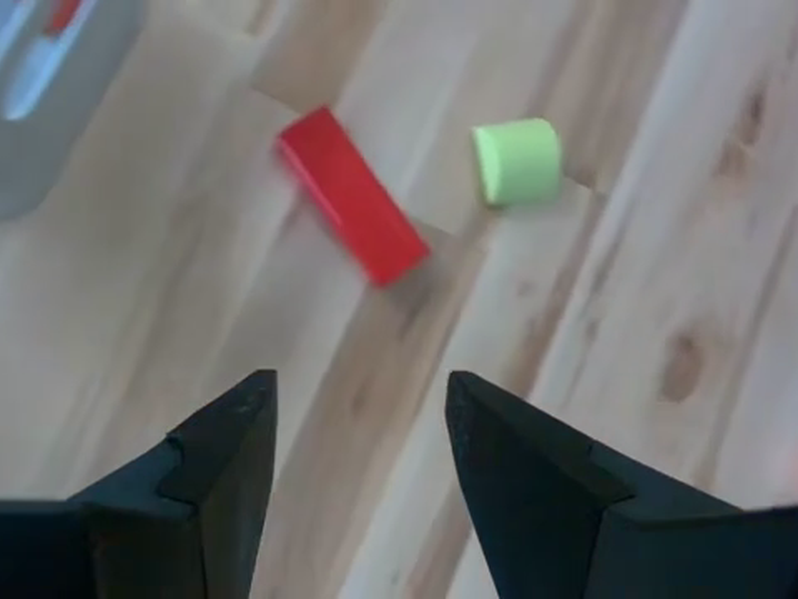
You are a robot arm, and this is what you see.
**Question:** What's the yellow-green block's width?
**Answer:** 3.3 centimetres

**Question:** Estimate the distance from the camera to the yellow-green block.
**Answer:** 22.6 centimetres

